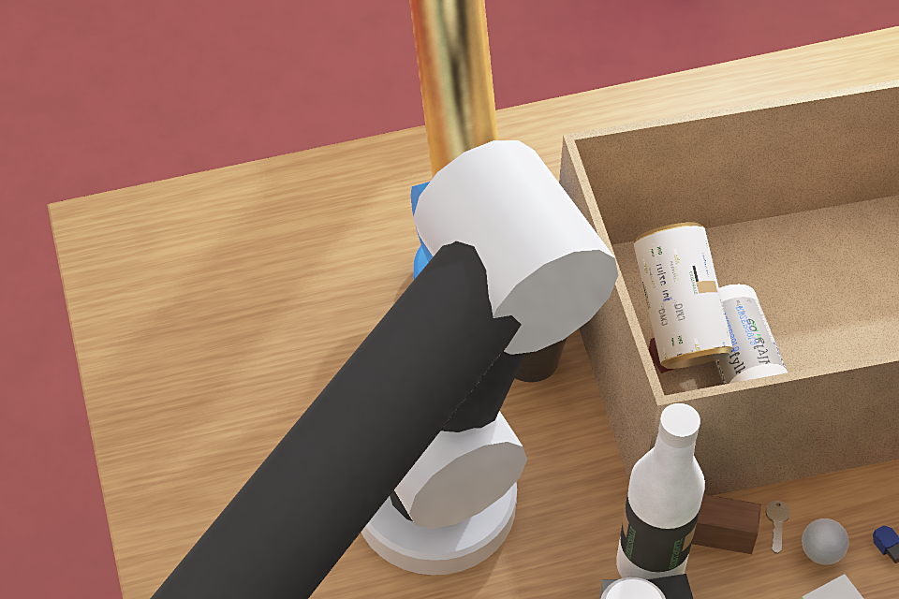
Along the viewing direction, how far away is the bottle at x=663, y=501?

Looks like 1.38 meters.

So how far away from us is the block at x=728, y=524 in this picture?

The depth is 1.49 meters.

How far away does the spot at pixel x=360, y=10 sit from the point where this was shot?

Approximately 2.93 meters.

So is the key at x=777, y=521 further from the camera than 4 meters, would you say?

no

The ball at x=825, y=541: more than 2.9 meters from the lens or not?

no

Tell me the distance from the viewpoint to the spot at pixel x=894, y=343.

1.65 meters, roughly.

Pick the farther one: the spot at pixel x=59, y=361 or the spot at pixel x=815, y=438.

The spot at pixel x=59, y=361 lies farther out.

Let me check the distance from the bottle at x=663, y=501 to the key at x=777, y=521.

Best guess: 0.20 meters.

